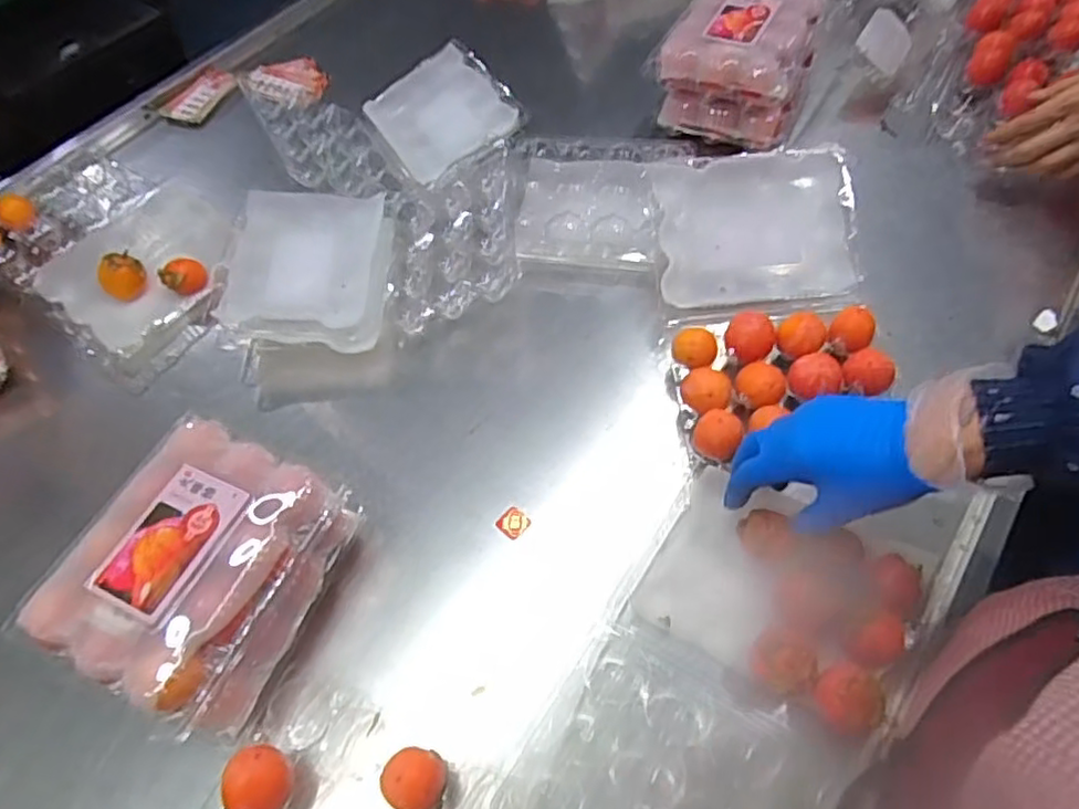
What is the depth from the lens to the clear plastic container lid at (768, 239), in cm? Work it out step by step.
Opposite edges: (657, 231), (854, 231)
Actual size parallel to the image plane ≈ 19.1 cm
Size in the image = 854 − 657 = 197 px
Focal length ≈ 700 px
Distance = focal length × actual size / size in the image = 700 × 19.1 / 197 = 67.9 cm
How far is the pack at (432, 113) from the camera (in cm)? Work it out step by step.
Opposite edges: (396, 158), (502, 83)
Actual size parallel to the image plane ≈ 15.6 cm
Size in the image = √((502 − 396)² + (158 − 83)²) = 130 px
Distance = focal length × actual size / size in the image = 700 × 15.6 / 130 = 84.0 cm
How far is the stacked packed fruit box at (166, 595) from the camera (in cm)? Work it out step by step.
Opposite edges: (264, 446), (117, 693)
Actual size parallel to the image plane ≈ 21.4 cm
Size in the image = √((264 − 117)² + (693 − 446)²) = 287 px
Distance = focal length × actual size / size in the image = 700 × 21.4 / 287 = 52.2 cm
